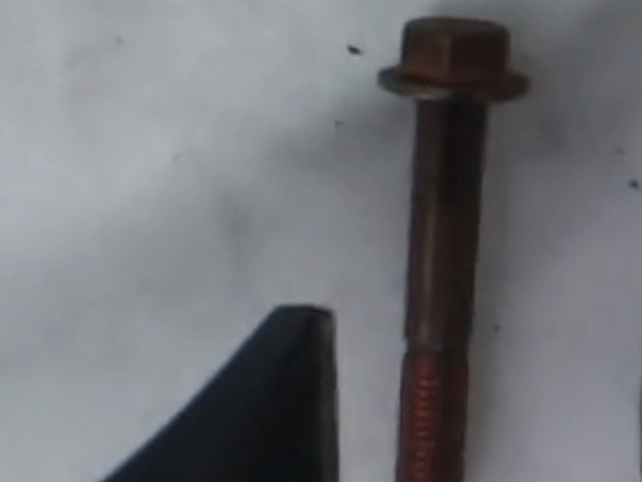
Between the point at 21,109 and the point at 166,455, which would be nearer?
the point at 166,455

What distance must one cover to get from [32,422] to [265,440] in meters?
0.089

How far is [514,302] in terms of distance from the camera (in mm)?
164

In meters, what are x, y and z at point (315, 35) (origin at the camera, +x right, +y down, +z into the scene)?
(-0.001, -0.029, 0.157)

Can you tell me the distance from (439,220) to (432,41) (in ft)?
0.083

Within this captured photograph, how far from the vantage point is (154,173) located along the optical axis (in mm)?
164

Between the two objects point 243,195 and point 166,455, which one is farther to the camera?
point 243,195

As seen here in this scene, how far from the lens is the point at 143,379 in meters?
0.171

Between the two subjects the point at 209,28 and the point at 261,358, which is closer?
the point at 261,358

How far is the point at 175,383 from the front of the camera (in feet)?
0.561

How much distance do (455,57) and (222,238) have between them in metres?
0.044

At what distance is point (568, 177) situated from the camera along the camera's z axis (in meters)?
0.159

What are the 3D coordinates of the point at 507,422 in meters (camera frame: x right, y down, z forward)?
(0.028, 0.027, 0.169)

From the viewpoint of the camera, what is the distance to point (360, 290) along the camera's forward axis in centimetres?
16.6

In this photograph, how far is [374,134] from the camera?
160 mm

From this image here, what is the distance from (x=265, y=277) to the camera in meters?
0.166

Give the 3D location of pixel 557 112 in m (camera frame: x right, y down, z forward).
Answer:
(0.034, -0.018, 0.157)

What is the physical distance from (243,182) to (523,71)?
43 millimetres

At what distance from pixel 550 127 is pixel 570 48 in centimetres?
1.2

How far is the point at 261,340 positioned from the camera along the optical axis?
110 mm

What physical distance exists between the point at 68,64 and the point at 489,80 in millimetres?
59
